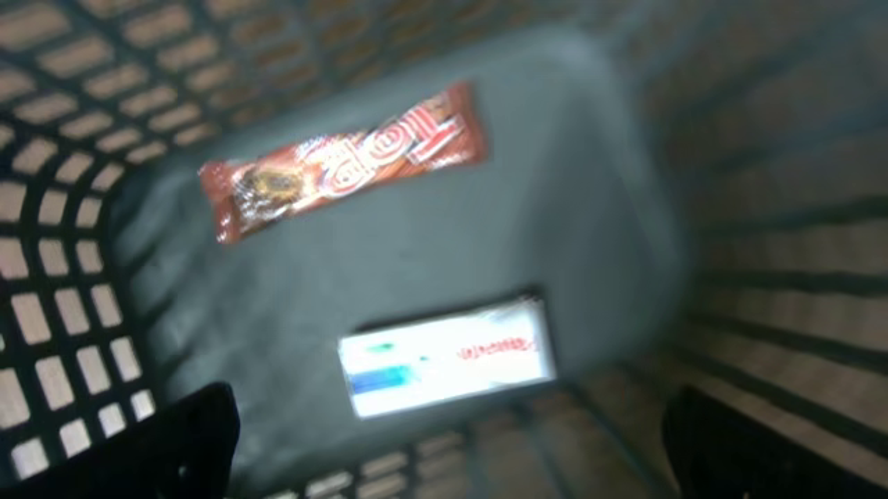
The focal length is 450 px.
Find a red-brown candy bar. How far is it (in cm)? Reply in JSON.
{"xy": [340, 158], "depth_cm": 30.9}
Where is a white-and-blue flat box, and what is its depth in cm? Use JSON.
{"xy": [447, 355], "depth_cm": 28.8}
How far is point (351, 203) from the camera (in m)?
0.312
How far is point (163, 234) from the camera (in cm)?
30.8
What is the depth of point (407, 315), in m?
0.308
